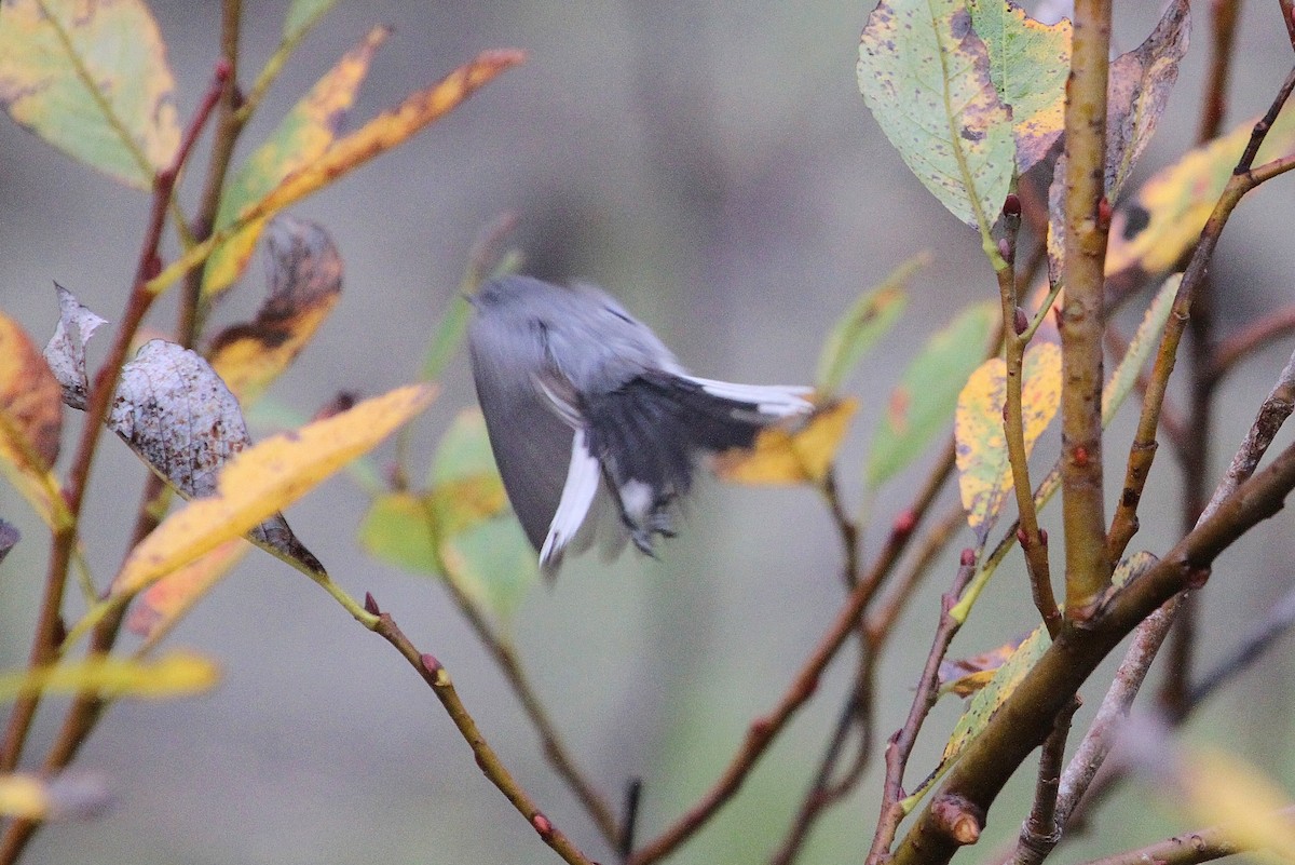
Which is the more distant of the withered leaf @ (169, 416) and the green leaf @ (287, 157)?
My answer is the green leaf.

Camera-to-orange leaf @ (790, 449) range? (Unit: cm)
It's 37.5 centimetres away.

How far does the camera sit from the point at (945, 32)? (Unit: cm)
The point at (945, 32) sits about 26.9 centimetres away.

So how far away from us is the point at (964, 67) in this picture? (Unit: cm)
Depth: 26.9 centimetres.

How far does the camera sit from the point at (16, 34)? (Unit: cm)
Roughly 30.8 centimetres from the viewpoint.

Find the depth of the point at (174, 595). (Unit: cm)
Its depth is about 34.4 centimetres.

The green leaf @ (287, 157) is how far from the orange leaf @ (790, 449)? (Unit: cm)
Roughly 11.7 centimetres.

